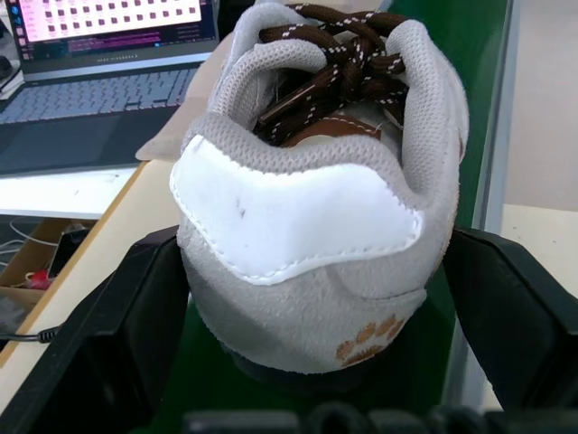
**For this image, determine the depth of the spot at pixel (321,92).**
About 8.9 cm from the camera.

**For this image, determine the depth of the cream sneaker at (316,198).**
About 6.1 cm from the camera.

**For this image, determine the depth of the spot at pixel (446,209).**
About 6.8 cm from the camera.

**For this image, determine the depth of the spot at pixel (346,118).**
About 9.4 cm from the camera.

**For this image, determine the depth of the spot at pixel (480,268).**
About 7.9 cm from the camera.

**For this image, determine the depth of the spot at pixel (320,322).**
About 7.5 cm from the camera.

